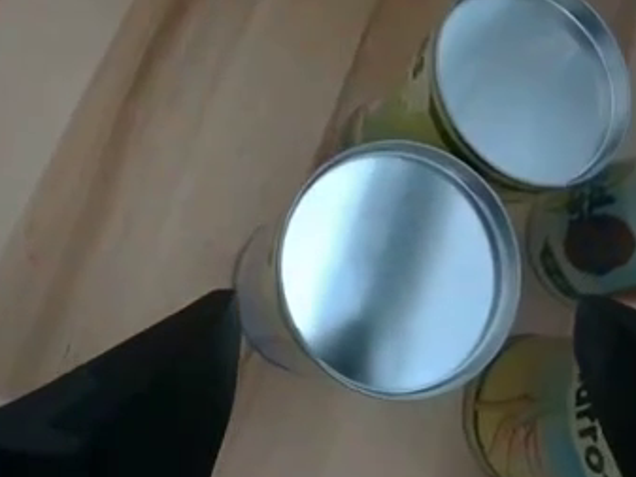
> Can you estimate how far the silvery-topped can @ <399, 268> is from the spot at pixel <440, 444> in inches? Just the number.
5.0
> Less than 14 inches from the camera: is that where the silvery-topped can @ <399, 268> is?
yep
> Is the spot at pixel <502, 138> out past 3 inches from the camera?
yep
> What's the distance from my viewpoint to the spot at pixel <440, 444> in inches? Just the number.
10.0
